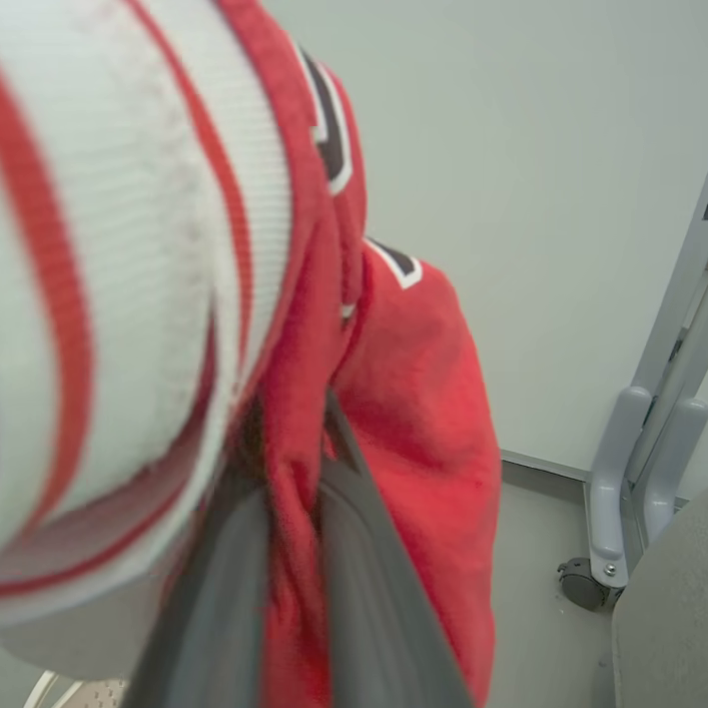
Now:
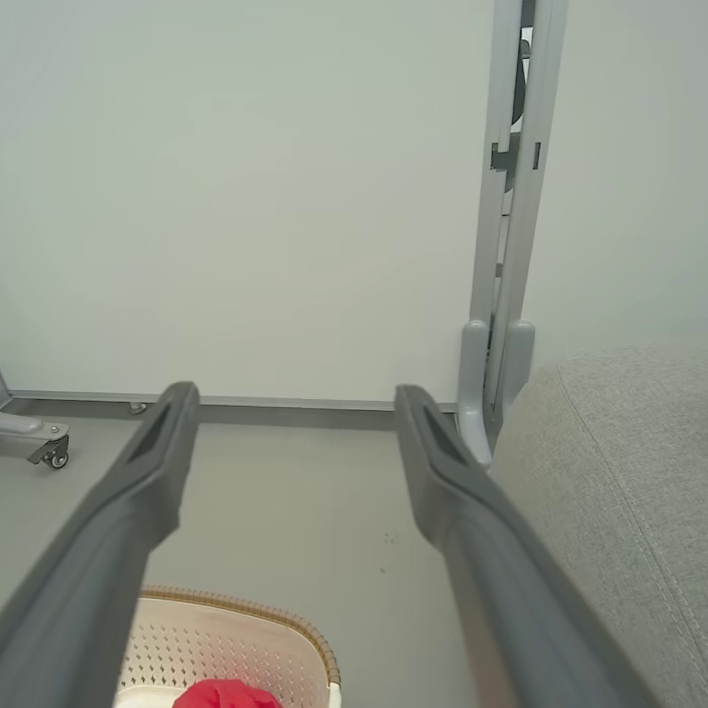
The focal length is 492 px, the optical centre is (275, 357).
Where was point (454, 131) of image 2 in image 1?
[666, 169]
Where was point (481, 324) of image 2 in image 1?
[643, 393]
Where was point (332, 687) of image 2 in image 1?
out of view
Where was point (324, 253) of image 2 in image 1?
[475, 280]
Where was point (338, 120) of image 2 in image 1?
[527, 137]
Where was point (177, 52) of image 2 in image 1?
[361, 40]
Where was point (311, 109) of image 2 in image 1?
[498, 120]
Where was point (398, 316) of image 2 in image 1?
[543, 364]
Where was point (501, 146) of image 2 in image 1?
out of view
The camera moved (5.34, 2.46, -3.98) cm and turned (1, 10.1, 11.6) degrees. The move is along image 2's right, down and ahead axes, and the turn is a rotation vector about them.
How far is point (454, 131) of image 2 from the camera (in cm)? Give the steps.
Match in image 1: (666, 169)
Lens distortion: too large to triangulate
Estimated depth ≈ 66.3 cm
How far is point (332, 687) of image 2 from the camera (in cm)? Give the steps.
Match in image 1: out of view, so can't triangulate
Estimated depth ≈ 38.7 cm
